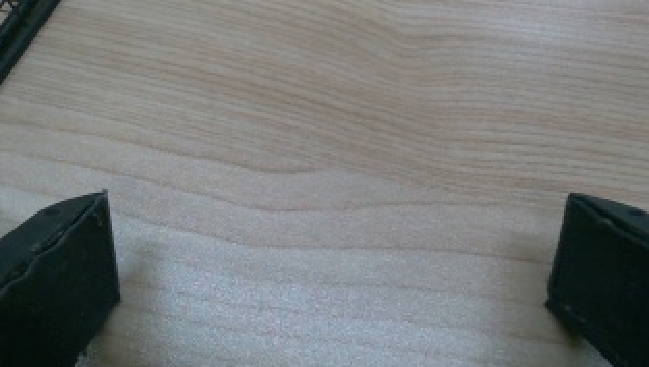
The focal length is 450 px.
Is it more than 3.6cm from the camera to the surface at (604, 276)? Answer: Yes.
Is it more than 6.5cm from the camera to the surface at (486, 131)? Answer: Yes.
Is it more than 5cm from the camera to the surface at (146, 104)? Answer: Yes.
